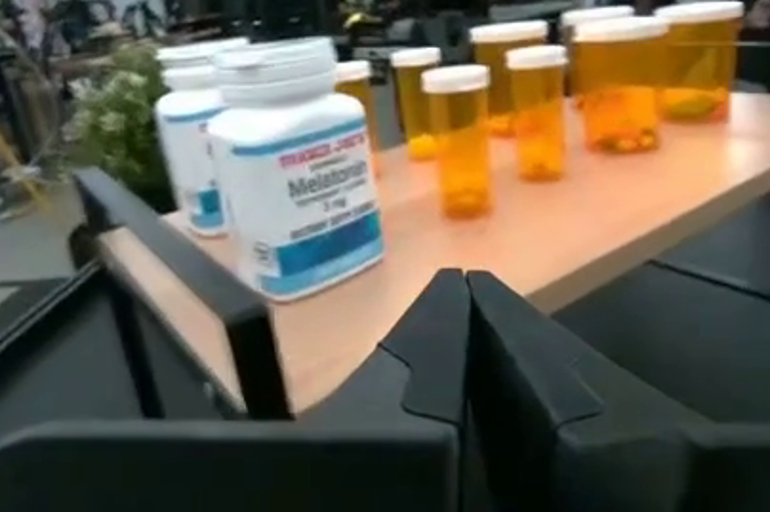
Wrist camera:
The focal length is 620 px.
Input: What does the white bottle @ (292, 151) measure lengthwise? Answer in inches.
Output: 3.3 inches
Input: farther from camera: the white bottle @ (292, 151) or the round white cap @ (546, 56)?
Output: the round white cap
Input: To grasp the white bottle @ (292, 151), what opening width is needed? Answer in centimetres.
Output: 5.2 centimetres
